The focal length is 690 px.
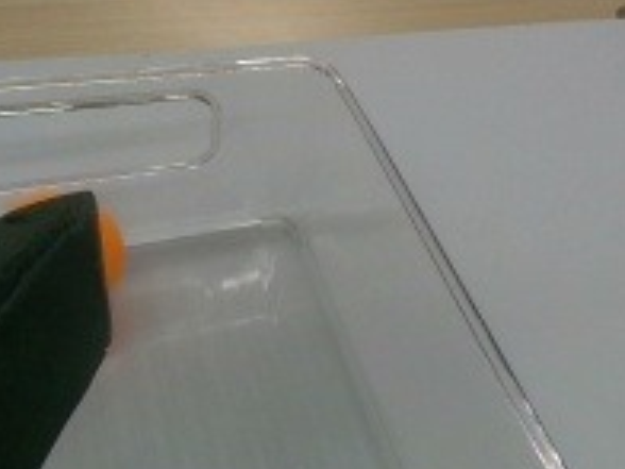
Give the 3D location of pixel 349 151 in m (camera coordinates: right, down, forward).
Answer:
(0.012, -0.027, 0.218)

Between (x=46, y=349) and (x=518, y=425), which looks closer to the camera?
(x=46, y=349)

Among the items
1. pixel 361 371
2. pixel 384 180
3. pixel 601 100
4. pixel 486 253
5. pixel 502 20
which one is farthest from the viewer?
pixel 502 20

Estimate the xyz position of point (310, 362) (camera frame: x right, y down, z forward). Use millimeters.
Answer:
(0, 42, 237)

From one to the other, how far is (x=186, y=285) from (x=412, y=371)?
0.084 m

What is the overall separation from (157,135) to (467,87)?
159 mm

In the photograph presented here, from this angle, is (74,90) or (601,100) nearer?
(74,90)

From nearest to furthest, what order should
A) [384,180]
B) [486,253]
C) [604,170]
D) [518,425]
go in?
[518,425]
[384,180]
[486,253]
[604,170]

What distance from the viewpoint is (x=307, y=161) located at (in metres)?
0.272

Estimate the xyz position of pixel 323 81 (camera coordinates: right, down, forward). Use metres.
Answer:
(0.004, -0.049, 0.215)

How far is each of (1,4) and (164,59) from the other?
0.118m

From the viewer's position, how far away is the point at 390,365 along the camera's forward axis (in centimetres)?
23.9

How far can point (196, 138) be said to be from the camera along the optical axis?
0.977ft

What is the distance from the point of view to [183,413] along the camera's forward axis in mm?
220

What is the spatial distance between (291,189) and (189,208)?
1.64 inches

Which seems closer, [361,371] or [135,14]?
[361,371]

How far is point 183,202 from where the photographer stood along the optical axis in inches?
10.75

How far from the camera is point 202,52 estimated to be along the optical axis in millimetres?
337

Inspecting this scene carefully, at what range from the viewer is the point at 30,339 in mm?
74

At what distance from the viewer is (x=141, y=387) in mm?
223

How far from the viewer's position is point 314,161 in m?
0.262

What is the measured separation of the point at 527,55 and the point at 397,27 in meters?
0.086

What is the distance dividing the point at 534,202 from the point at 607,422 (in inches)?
4.01
